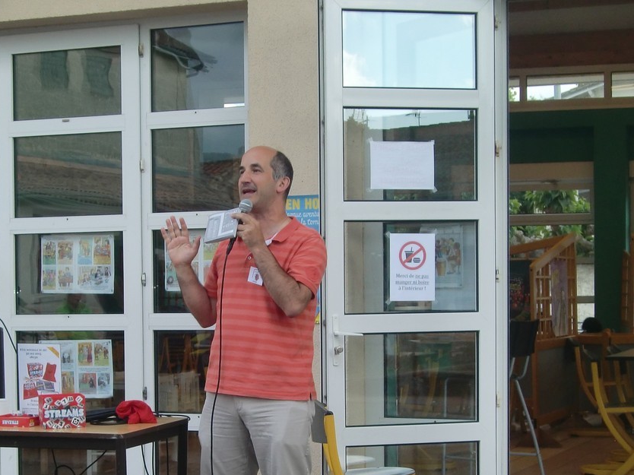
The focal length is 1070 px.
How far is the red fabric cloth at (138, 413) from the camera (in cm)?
396.3
